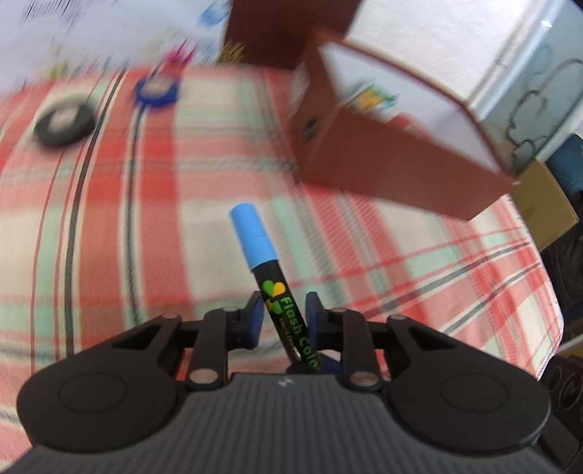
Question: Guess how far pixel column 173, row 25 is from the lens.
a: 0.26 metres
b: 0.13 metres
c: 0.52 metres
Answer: a: 0.26 metres

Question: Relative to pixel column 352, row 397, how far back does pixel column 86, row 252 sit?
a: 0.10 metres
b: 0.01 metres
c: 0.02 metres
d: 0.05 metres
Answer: a: 0.10 metres

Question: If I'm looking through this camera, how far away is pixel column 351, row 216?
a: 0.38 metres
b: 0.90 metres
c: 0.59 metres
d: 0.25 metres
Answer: d: 0.25 metres

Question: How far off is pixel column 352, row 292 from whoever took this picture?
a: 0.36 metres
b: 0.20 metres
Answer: b: 0.20 metres

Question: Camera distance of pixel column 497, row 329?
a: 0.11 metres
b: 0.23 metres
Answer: b: 0.23 metres

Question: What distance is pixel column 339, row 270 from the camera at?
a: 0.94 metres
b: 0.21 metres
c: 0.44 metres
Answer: b: 0.21 metres

